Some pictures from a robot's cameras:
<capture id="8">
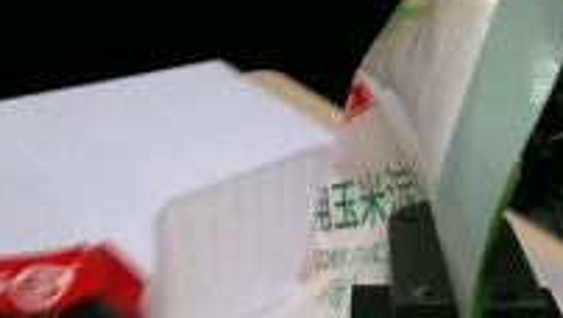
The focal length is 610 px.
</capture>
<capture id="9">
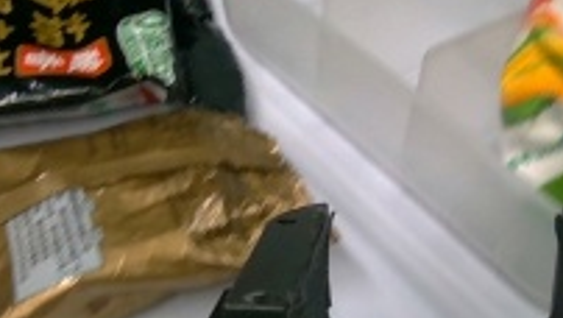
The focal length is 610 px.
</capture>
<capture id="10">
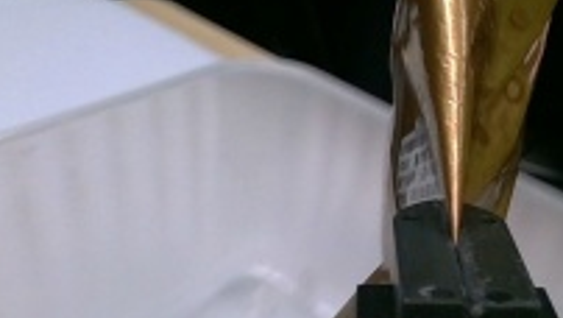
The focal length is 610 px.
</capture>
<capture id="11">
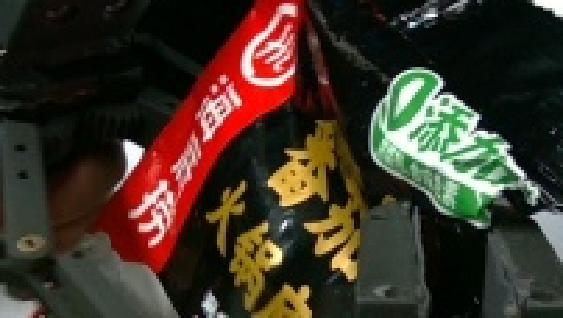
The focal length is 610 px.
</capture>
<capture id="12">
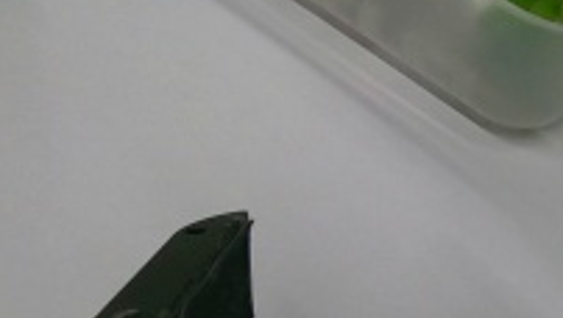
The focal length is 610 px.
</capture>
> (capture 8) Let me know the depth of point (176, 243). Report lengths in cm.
31.0 centimeters
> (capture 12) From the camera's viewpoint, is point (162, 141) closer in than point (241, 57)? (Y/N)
Y
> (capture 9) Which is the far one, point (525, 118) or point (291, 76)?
Point (291, 76)
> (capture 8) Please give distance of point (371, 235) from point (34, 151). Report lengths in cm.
43.3 centimeters
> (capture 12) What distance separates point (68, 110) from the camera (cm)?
21.6 centimeters
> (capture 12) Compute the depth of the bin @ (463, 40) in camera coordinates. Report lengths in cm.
20.4 centimeters
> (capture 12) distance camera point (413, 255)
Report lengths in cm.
17.6 centimeters
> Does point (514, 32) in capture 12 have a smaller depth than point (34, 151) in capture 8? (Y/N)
Y
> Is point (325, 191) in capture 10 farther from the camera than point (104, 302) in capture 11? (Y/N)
Y
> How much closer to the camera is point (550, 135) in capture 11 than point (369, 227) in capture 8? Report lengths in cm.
4.0 centimeters
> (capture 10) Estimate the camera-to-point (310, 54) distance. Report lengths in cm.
145.2 centimeters
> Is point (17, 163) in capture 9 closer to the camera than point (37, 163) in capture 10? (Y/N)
N
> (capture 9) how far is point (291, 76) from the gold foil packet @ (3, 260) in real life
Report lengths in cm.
13.3 centimeters
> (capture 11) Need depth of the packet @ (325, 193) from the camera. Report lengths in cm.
14.8 centimeters
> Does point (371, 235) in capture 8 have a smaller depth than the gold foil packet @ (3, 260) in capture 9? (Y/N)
Y
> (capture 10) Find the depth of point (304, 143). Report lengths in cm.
22.1 centimeters
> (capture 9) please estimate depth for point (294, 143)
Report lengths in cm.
25.4 centimeters
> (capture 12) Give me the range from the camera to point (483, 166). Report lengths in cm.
20.5 centimeters
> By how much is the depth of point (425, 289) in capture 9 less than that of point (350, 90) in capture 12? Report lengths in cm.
3.1 centimeters
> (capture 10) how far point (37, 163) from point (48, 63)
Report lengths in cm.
24.9 centimeters
